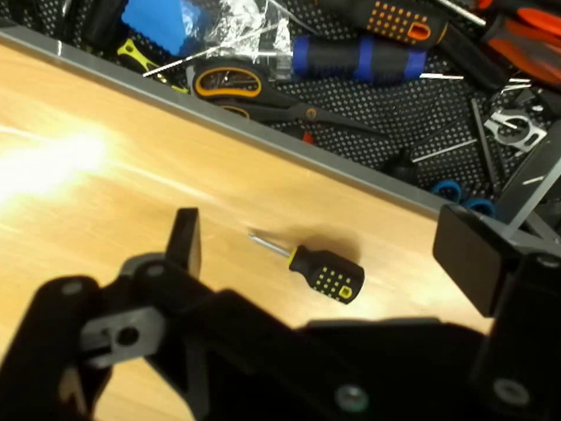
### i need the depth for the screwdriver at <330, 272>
~33.6 centimetres.

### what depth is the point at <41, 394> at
~7.1 centimetres.

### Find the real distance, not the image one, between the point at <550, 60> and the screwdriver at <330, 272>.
~25.2 centimetres.

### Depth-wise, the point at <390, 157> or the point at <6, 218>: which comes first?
The point at <6, 218>.

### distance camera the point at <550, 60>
~36.6 centimetres.

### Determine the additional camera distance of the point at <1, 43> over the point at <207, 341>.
~22.6 centimetres.

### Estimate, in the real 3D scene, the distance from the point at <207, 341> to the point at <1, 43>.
~33.4 centimetres.

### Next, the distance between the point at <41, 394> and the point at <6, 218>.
~36.5 centimetres.

